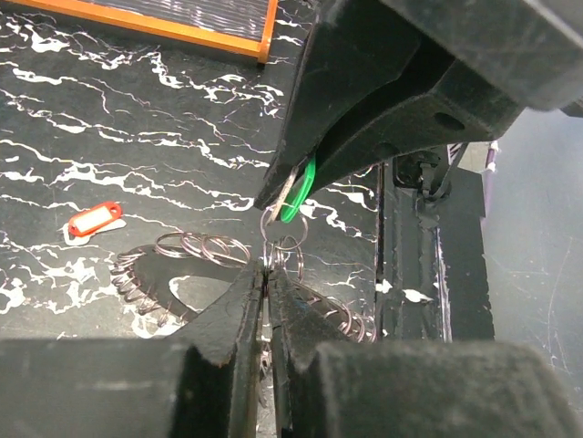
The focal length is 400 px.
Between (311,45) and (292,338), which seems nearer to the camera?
(292,338)

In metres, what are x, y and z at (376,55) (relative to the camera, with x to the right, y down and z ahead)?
(0.019, -0.037, 0.091)

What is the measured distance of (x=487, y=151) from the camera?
0.53 metres

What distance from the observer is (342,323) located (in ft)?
1.19

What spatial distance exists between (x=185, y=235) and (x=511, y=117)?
0.32 meters

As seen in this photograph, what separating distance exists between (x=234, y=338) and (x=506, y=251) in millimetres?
454

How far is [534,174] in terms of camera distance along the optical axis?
529mm

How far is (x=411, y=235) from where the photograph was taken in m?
0.44

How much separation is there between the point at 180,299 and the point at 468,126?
302mm

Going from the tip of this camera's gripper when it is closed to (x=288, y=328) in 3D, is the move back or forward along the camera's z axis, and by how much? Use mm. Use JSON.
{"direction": "back", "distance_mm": 64}

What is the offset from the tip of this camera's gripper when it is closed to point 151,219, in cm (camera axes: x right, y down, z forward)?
(-12.4, -1.9, 22.4)

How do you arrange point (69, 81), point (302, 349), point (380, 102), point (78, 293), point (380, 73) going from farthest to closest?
point (69, 81) → point (78, 293) → point (380, 102) → point (380, 73) → point (302, 349)

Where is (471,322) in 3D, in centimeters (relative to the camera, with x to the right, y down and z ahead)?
(18.0, 10.4, 40.1)

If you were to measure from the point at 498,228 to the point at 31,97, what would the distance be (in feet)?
1.78

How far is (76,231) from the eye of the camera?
34.6 centimetres

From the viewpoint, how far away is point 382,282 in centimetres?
40.3

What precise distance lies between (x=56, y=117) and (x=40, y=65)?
0.08 meters

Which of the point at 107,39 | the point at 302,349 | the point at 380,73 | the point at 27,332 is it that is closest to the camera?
the point at 302,349

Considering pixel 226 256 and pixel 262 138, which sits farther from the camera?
pixel 262 138

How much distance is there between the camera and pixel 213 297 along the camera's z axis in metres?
0.36

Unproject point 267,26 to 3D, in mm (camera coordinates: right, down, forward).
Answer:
(-30, -238, 486)

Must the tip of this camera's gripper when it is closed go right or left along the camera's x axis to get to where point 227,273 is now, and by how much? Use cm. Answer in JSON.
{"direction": "left", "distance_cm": 5.1}

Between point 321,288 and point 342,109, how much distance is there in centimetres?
27.9

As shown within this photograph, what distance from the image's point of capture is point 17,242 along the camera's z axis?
13.10 inches

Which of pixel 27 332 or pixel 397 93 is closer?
pixel 397 93

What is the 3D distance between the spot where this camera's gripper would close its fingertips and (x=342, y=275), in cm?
25.5

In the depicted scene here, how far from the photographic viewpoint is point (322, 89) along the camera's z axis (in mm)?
115
